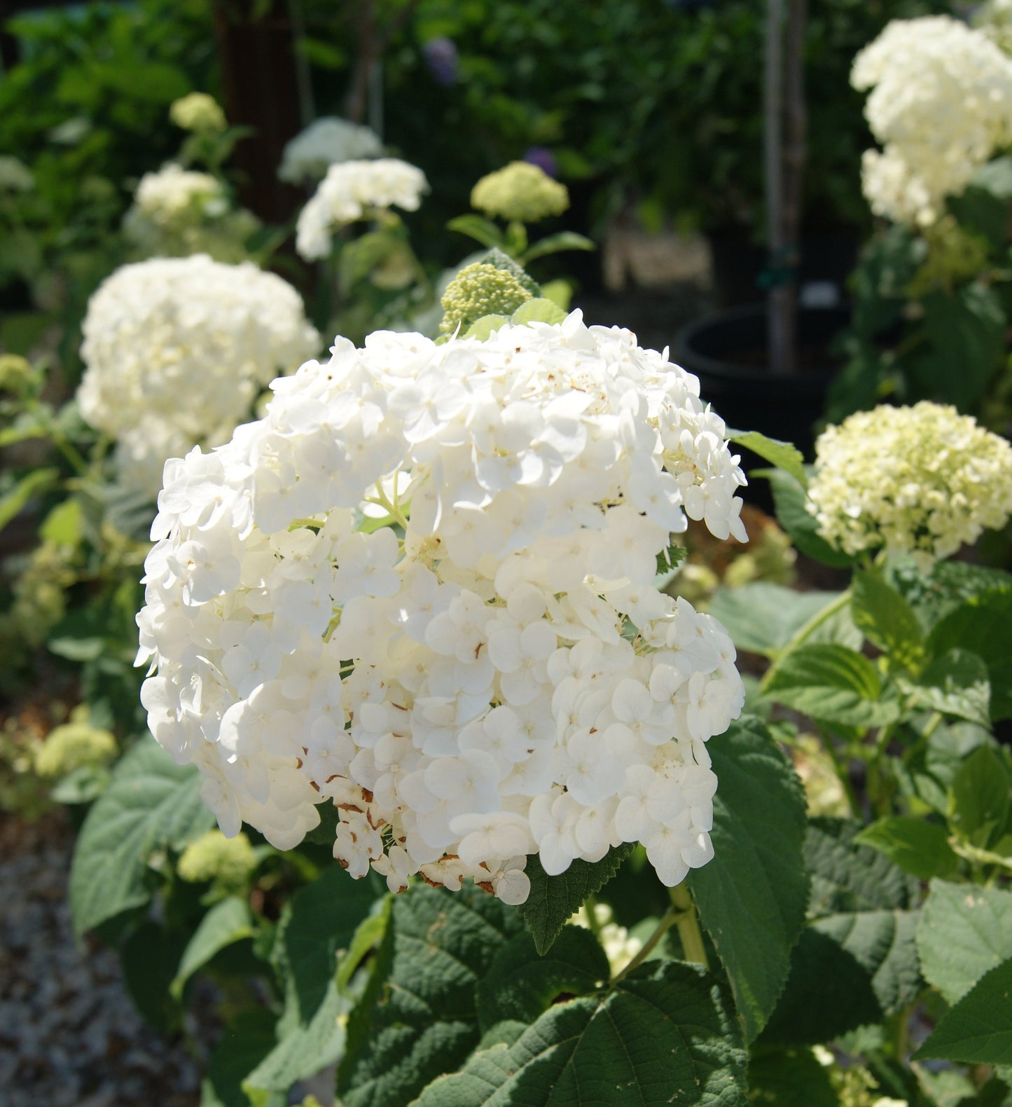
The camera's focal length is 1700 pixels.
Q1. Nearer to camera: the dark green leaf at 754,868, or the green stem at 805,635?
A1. dark green leaf

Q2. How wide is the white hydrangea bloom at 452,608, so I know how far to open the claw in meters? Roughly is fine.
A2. 0.20

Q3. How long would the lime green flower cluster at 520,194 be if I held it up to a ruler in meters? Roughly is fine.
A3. 0.05

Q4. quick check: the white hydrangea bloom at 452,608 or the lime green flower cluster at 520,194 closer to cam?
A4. white hydrangea bloom

